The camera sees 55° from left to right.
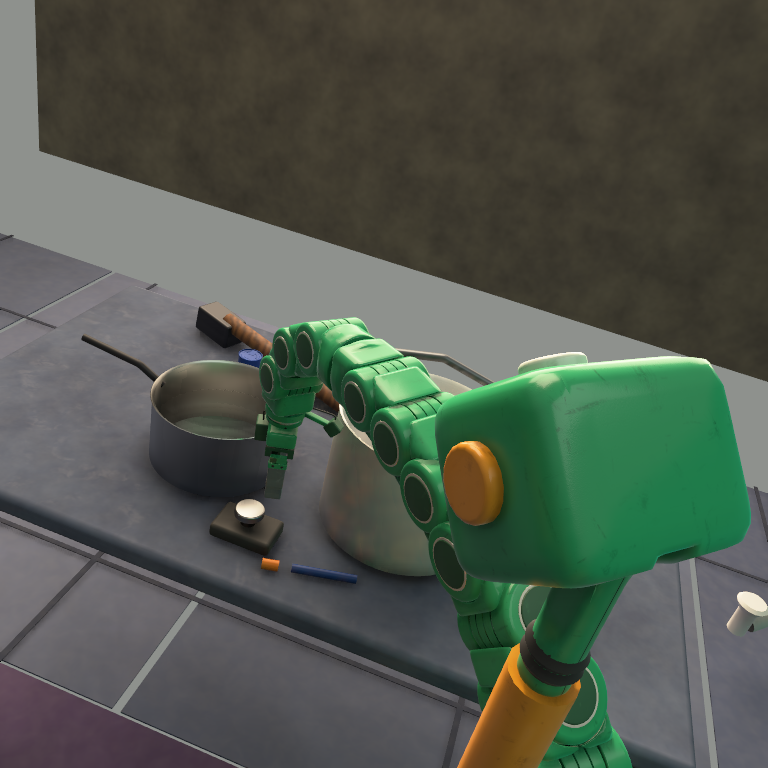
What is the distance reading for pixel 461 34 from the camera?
4.217 meters

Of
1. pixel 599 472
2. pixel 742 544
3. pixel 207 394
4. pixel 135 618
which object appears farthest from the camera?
pixel 742 544

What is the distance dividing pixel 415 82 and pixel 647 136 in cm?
139.0

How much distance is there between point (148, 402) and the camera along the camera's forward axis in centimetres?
167.5

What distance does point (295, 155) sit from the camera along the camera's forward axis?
190.03 inches

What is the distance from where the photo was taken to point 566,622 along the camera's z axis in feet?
1.494

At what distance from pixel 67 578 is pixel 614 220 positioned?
3.591 meters

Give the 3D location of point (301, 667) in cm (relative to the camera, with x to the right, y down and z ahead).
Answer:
(-23.9, 82.0, 212.3)

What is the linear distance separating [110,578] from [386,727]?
0.943 meters

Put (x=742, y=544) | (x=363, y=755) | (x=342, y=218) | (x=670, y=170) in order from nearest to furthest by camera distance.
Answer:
(x=363, y=755)
(x=742, y=544)
(x=670, y=170)
(x=342, y=218)

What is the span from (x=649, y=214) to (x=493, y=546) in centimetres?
436.4

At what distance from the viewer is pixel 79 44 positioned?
491.7cm

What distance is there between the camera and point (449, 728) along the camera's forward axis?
2.056 metres

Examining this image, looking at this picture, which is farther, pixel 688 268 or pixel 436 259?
pixel 436 259

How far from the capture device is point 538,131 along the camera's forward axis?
4330 millimetres

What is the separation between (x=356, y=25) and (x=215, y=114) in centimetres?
113.0

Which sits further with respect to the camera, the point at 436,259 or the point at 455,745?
the point at 436,259

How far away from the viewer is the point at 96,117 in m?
5.121

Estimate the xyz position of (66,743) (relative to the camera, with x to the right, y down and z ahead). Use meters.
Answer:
(-0.777, 0.879, 1.795)

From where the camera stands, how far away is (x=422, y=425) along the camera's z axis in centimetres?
86.3

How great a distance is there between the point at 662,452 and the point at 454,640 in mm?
971

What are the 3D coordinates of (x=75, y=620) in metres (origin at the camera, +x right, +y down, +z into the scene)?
(-0.882, 0.676, 2.098)

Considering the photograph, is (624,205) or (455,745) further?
(624,205)
